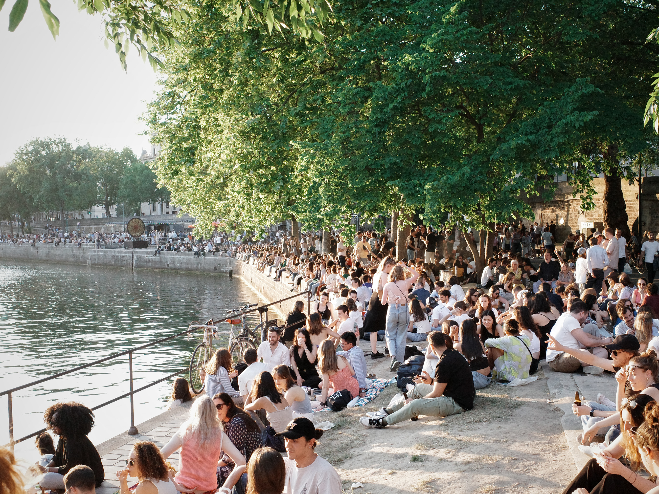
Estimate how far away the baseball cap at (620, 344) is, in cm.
575.0
